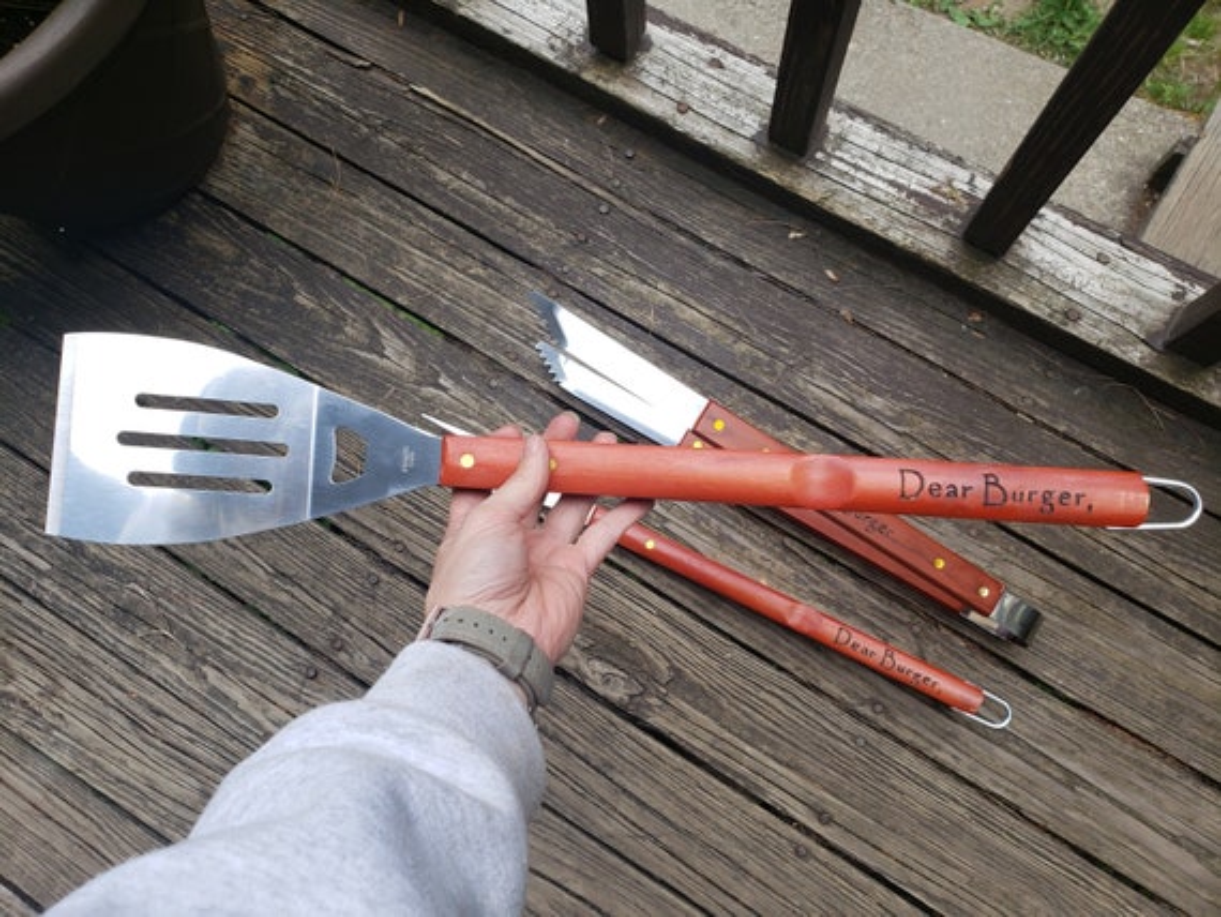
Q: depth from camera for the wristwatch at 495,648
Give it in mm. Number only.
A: 530
